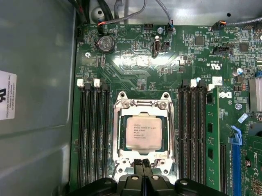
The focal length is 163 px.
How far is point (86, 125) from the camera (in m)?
0.203
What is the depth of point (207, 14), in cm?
22.9
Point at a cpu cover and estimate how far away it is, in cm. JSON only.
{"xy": [142, 106], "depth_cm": 20.1}
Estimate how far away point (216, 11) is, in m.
0.229
